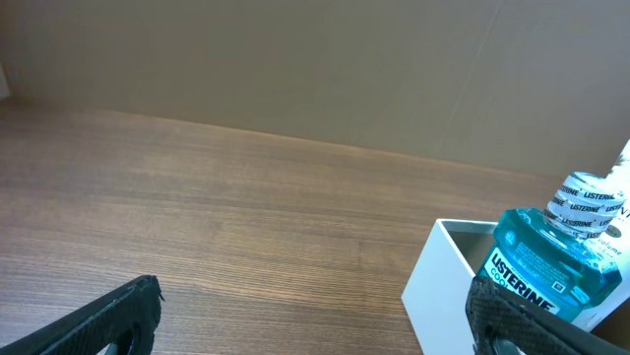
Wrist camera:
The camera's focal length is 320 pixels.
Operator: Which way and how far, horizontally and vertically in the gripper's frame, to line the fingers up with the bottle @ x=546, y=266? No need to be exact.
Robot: Move the gripper 6 in right and 3 in down.
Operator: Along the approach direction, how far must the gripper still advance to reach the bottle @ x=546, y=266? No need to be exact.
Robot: 4 in more.
